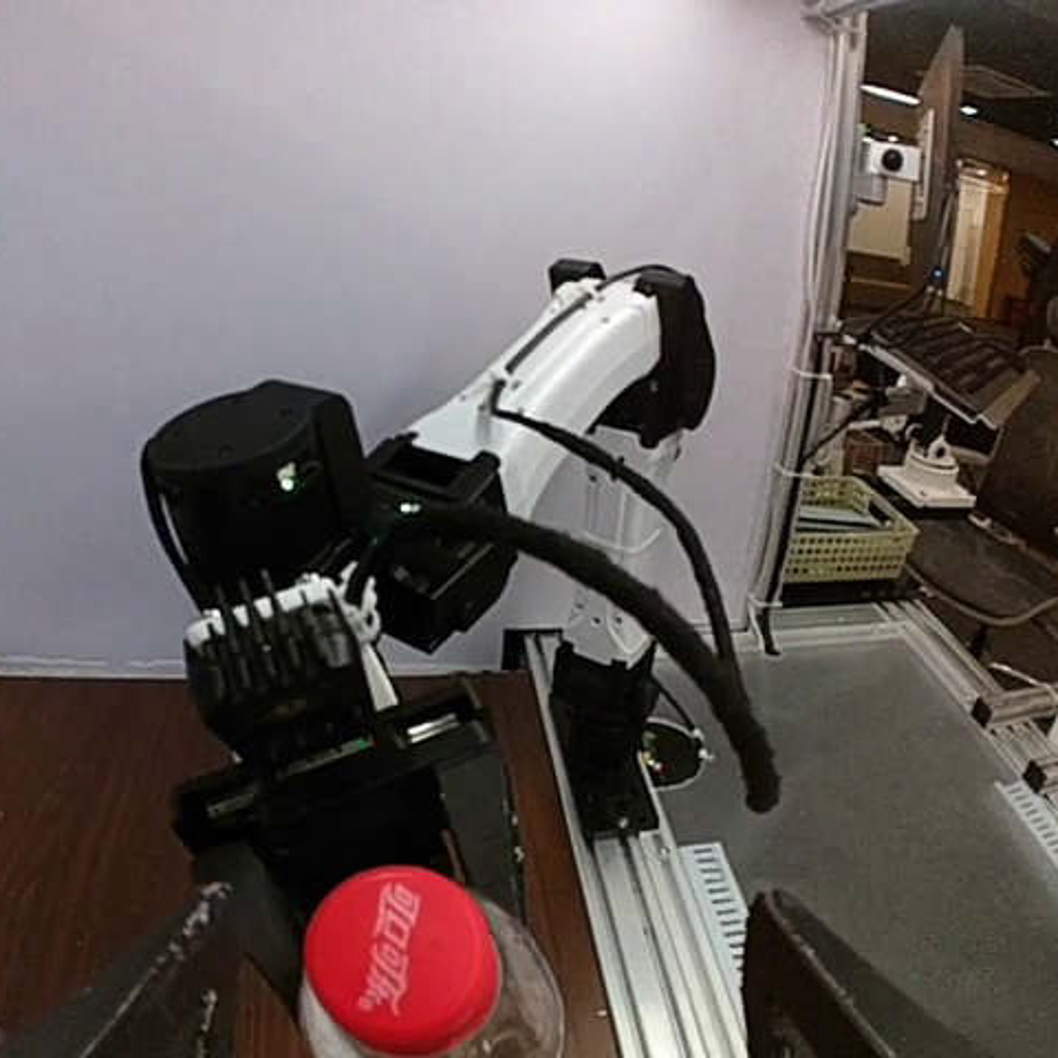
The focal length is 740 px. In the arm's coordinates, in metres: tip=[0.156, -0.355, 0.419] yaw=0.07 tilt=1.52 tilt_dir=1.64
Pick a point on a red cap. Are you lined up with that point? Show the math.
Red cap: at (400, 953)
Going straight down, the gripper lands at: (492, 975)
Error right in the picture ≈ -0.014 m
Error up in the picture ≈ 0.003 m
Picture right, in the arm's axes = (cos(yaw), sin(yaw)) = (cos(0.07), sin(0.07)) = (0.998, 0.070)
Picture up, in the arm's axes = (-sin(yaw), cos(yaw)) = (-0.070, 0.998)
Move = error right · picture right + error up · picture up = -0.014 · (0.998, 0.070) + 0.003 · (-0.070, 0.998) = (-0.014, 0.002) m
Target = tip + move = (0.156, -0.355) + (-0.014, 0.002) = (0.142, -0.353) m
Length of the move = √((-0.014)² + 0.002²) = 0.014 m
Lined up (within 0.02 m)? 0.014 < 0.02, so yes
